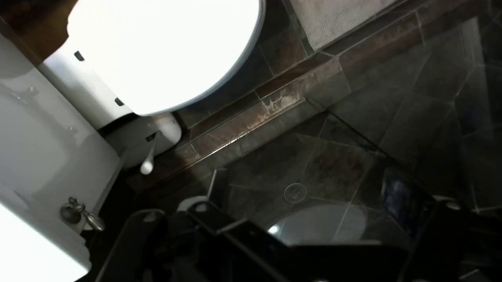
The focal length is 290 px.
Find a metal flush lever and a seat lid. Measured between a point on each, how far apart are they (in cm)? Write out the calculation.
Metal flush lever: at (72, 210), depth ≈ 52.1 cm
Seat lid: at (164, 48), depth ≈ 68.5 cm
Difference across the image ≈ 36.8 cm
Depth difference = 68.5 - 52.1 = 16.4 cm
Total distance = √(difference across the image² + depth difference²) = √(36.8² + 16.4²) = 40.3 cm
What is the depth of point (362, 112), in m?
1.171
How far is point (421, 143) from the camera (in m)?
1.278
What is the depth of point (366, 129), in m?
1.206
